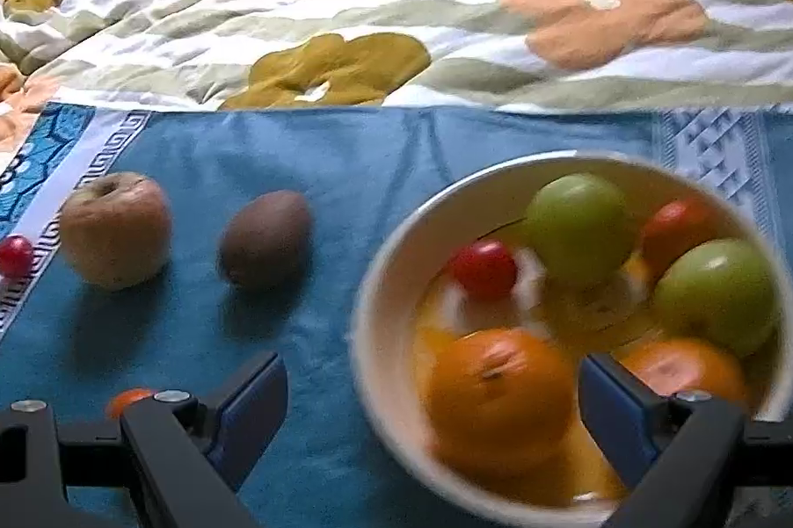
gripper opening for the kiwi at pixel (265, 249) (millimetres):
49
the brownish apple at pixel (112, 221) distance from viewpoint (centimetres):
33.4
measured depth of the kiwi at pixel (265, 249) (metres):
0.335
